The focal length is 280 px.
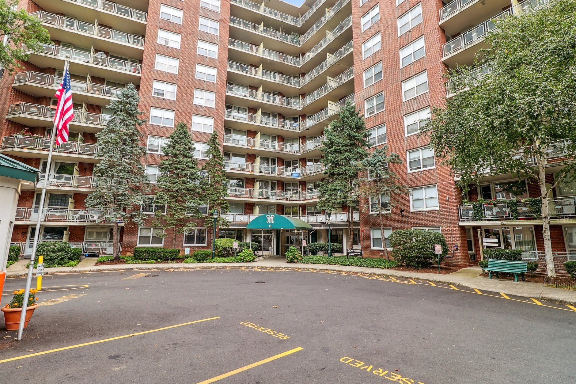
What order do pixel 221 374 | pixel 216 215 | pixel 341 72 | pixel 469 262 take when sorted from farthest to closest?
pixel 341 72, pixel 216 215, pixel 469 262, pixel 221 374

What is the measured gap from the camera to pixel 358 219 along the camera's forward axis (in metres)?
24.8

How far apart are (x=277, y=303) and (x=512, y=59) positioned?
13.6 m

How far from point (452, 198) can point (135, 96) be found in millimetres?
24329

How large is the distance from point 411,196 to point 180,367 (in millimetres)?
19371

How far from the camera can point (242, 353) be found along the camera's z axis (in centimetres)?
509

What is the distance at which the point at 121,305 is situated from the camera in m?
8.60

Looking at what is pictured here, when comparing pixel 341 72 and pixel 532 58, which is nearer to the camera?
pixel 532 58

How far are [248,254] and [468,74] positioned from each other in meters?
19.3

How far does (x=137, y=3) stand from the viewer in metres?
26.3

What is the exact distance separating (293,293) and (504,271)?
33.6 feet

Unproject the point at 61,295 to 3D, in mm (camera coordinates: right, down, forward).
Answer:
(-8224, 3746, 9960)

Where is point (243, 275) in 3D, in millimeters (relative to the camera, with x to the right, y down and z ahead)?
(-2588, 4767, 15911)

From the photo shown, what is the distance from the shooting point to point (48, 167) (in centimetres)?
631

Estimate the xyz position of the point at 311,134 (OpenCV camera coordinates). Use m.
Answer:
(2.62, -6.65, 31.76)

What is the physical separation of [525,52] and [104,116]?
2863 cm

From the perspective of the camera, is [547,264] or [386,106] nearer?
[547,264]

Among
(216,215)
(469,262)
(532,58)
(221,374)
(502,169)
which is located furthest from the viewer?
(216,215)

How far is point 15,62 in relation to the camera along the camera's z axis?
1980 cm

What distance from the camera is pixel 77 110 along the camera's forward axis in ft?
73.2

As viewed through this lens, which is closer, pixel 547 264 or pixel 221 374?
pixel 221 374

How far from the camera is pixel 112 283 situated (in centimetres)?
1254

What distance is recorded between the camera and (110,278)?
560 inches
